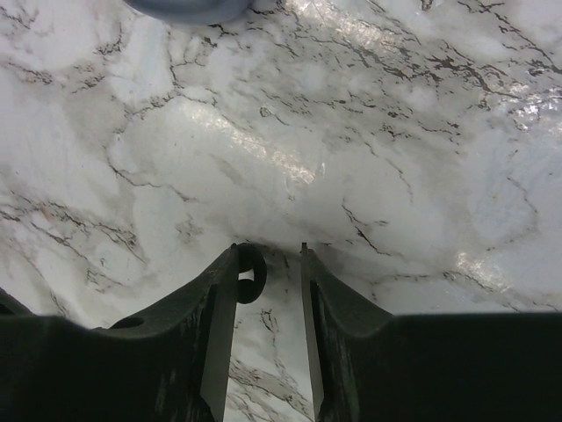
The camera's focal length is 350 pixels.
the point at x=472, y=53 depth value:
113 millimetres
front-most of the point at x=195, y=53, the point at x=84, y=236:
the point at x=195, y=53
the point at x=374, y=276 depth from viewpoint:
149 millimetres
measured distance the point at x=84, y=236 to the point at x=195, y=53:
131 millimetres
the point at x=418, y=224 distance from lens:
136 millimetres
point-to-point distance the point at x=418, y=224–the point at x=472, y=53:
63 millimetres
far object the point at x=167, y=381 vs the point at x=200, y=123:
the point at x=200, y=123
